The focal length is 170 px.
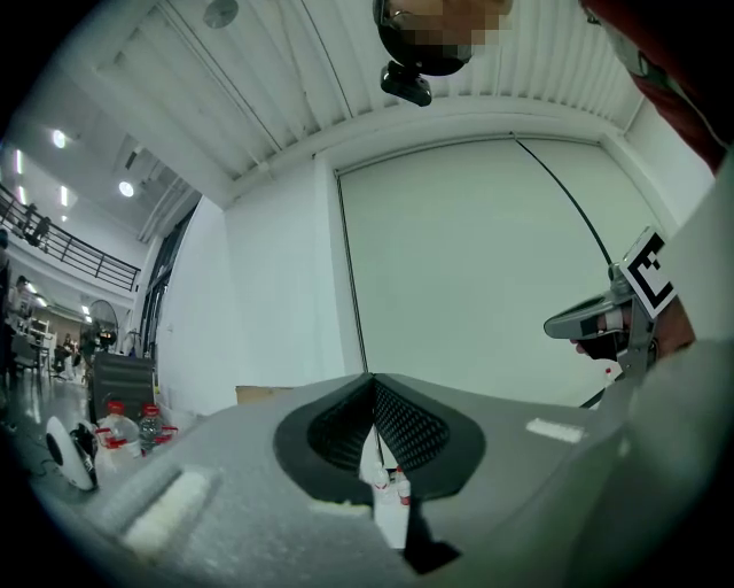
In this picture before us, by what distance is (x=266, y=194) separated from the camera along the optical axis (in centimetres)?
125.1

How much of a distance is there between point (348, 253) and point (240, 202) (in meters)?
1.354

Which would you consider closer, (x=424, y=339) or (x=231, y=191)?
(x=424, y=339)

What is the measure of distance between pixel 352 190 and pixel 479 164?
3.320 feet

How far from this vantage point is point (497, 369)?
663mm

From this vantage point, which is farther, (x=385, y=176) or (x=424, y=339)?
(x=385, y=176)

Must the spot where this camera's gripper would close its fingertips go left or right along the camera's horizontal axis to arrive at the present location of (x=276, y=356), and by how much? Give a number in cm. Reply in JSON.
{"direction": "left", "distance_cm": 46.6}

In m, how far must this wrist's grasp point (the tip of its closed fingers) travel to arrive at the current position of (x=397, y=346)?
0.750

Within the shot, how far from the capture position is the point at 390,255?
3.193 feet

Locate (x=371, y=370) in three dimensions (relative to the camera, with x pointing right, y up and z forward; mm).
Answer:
(7, -389, 815)

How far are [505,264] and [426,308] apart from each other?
0.502 meters

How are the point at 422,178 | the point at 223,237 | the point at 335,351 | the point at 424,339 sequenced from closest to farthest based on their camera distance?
the point at 335,351
the point at 424,339
the point at 422,178
the point at 223,237

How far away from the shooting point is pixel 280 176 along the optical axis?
1292 millimetres

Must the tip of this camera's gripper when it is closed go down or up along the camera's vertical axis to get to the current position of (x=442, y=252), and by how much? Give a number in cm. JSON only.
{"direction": "up", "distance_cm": 27.4}

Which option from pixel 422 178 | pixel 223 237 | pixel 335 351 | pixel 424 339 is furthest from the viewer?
pixel 223 237

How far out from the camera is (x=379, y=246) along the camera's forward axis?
101.0 cm

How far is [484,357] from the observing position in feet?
2.282

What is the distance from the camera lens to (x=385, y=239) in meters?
1.013

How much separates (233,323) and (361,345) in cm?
82.6

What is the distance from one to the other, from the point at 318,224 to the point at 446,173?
983 millimetres

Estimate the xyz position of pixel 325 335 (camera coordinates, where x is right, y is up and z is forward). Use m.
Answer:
(-0.189, -0.187, 0.712)

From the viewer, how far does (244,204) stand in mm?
1318

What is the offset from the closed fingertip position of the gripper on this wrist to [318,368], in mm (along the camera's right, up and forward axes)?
(-227, -272, 579)

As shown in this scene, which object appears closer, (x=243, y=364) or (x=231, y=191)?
(x=243, y=364)

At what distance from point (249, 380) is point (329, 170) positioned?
1554mm

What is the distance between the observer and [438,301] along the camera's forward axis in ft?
2.720

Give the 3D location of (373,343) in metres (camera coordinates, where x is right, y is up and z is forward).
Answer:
(0.019, -0.262, 0.852)
